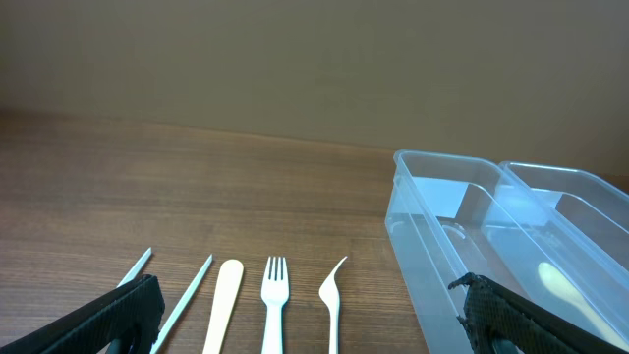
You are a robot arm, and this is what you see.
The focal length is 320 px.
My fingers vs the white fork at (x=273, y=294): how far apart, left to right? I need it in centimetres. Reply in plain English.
Roughly 3.9 centimeters left.
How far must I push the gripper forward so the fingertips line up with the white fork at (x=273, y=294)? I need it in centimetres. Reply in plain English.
14.8 centimeters from the fingertips.
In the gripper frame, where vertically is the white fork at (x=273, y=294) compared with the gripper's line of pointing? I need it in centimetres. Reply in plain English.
Offset is 15.6 centimeters down.
